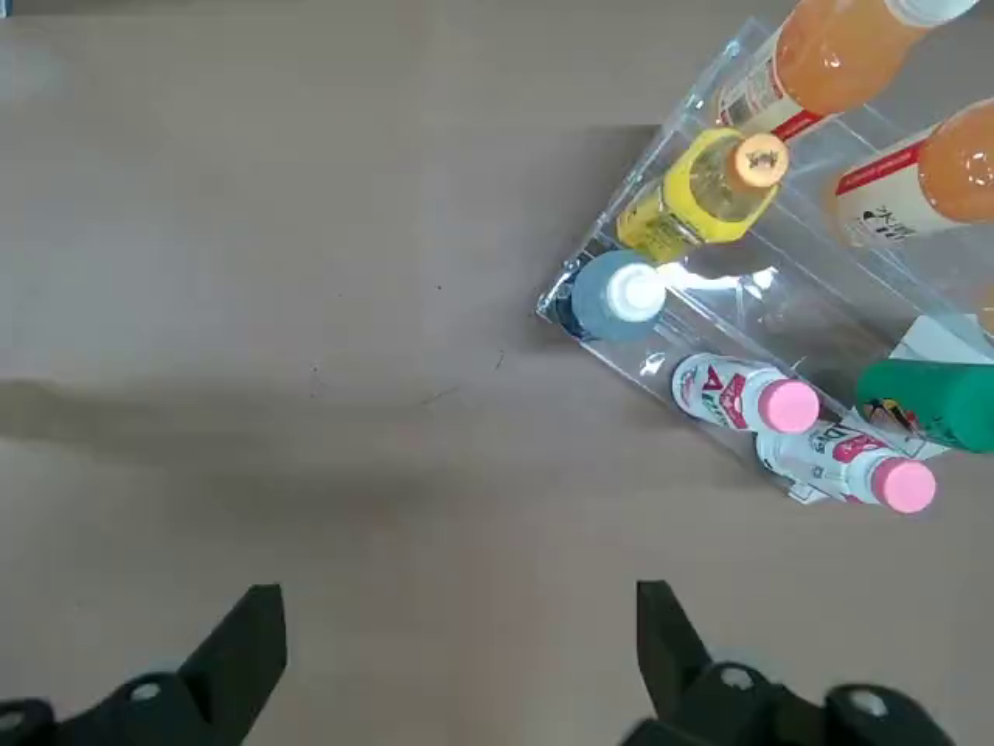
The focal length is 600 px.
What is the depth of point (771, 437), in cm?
60.7
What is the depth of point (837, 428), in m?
0.533
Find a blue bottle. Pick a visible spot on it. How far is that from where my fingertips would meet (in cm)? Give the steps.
Where the fingertips would meet: pixel (466, 586), depth ≈ 15.6 cm
Blue bottle: pixel (612, 302), depth ≈ 41.0 cm
Forward = object depth - fingertip depth = 41.0 - 15.6 = 25.4 cm
Right of the fingertips ≈ 8.6 cm
Down from the fingertips ≈ -10.5 cm
Distance = sqrt(forward^2 + right^2 + down^2) = sqrt(25.4^2 + 8.6^2 + (-10.5)^2) = 28.8 cm
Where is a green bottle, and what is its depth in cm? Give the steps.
Pixel: (940, 403)
Edges: (924, 439), (929, 363)
Apparent size = sqrt((929 - 924)^2 + (439 - 363)^2) = 76 px
True size ≈ 6.0 cm
Depth = focal length * true size / apparent size = 600 * 6.0 / 76 = 47.4 cm
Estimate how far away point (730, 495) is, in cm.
64.7
